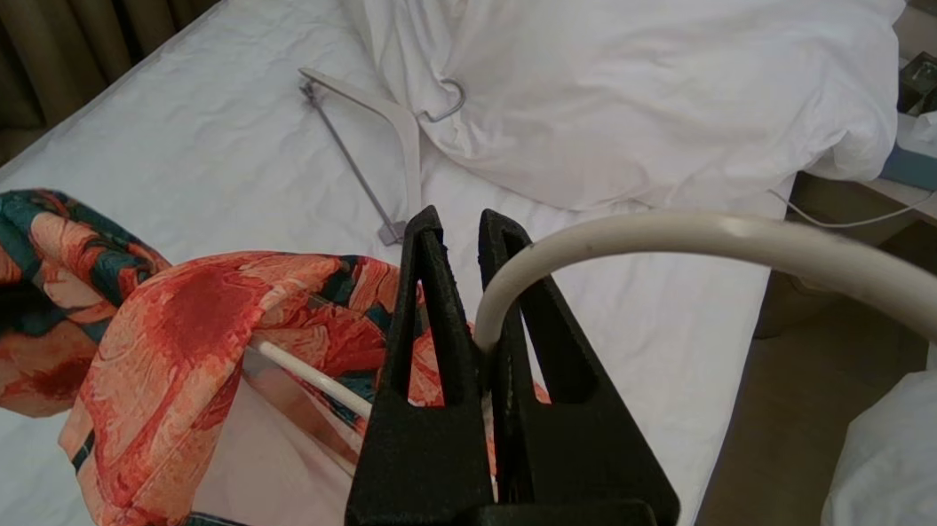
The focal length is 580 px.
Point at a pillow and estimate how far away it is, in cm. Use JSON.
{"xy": [672, 63], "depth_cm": 88.1}
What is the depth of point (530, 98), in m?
0.919
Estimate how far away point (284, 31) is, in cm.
115.6
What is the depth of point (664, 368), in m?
0.876
